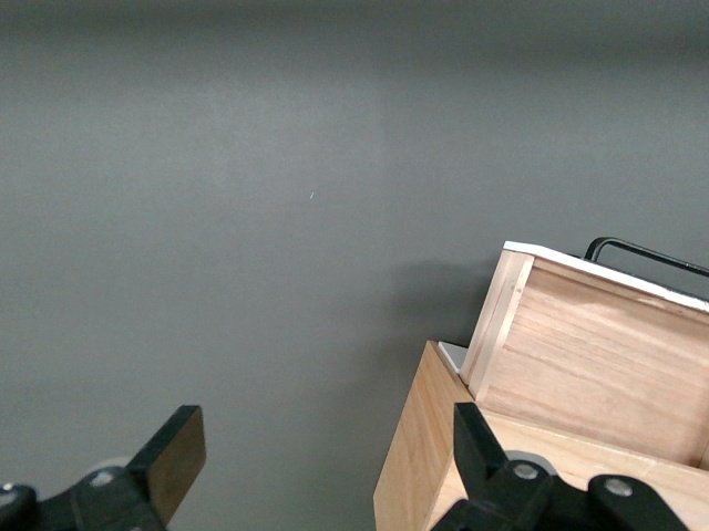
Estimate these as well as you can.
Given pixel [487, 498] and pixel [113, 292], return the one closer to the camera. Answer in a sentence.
Of pixel [113, 292] and pixel [487, 498], the one nearer the lens is pixel [487, 498].
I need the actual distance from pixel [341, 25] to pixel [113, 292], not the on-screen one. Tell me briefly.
Straight-line distance, pixel [341, 25] to pixel [113, 292]: 461 mm.
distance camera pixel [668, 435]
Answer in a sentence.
The distance from the camera to pixel [668, 435] comes out to 483 mm.
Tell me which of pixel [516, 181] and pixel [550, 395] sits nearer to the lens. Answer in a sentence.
For pixel [516, 181] versus pixel [550, 395], closer to the camera is pixel [550, 395].
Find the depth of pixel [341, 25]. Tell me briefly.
By my estimate, pixel [341, 25] is 534 mm from the camera.
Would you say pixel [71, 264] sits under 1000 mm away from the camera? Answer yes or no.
yes
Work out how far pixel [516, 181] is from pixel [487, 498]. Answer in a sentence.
The segment joining pixel [516, 181] and pixel [487, 498] has a length of 535 mm.
